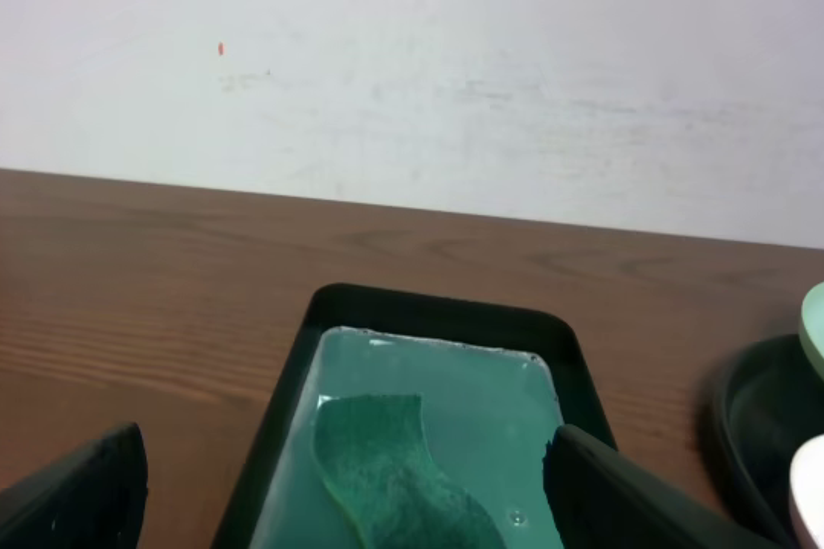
the sponge @ (x=366, y=435) left-right offset from the fingertips: Right by 13 millimetres.
end effector advance needed to reach the sponge @ (x=366, y=435): 158 millimetres.
